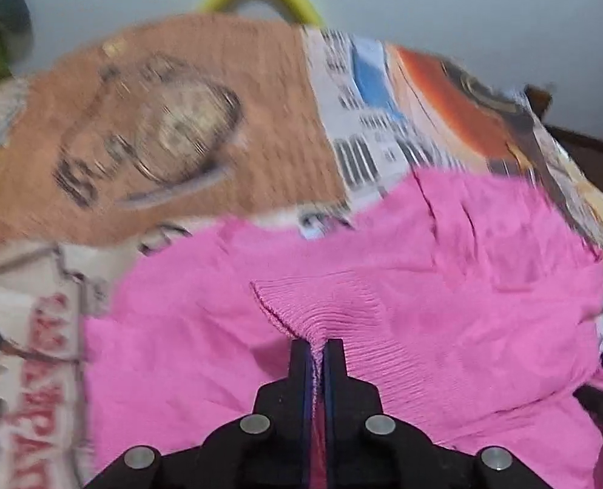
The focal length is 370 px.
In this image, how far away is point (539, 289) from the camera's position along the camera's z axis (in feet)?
0.693

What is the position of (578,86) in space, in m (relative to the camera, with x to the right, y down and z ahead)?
(1.261, -0.748, 1.254)

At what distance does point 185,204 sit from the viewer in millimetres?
333

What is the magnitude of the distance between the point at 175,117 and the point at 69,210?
6.09 inches

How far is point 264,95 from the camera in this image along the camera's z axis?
41.0cm

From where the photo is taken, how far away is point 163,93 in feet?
1.296

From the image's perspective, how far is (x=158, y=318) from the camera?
0.225 metres

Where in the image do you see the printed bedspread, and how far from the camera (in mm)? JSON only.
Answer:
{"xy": [171, 122], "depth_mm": 384}

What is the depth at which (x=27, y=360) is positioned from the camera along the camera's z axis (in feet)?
0.721

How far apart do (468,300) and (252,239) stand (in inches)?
6.18

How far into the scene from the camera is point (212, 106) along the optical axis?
0.386 metres

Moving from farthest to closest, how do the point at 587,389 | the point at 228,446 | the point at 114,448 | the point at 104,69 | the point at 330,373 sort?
the point at 104,69 → the point at 587,389 → the point at 114,448 → the point at 330,373 → the point at 228,446

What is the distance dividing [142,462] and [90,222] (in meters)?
0.318

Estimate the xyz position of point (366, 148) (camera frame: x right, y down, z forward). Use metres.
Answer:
(0.060, -0.091, 0.338)

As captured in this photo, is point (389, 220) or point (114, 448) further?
point (389, 220)

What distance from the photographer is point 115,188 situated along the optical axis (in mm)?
352

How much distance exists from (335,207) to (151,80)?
11.30 inches

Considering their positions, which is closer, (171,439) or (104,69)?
(171,439)
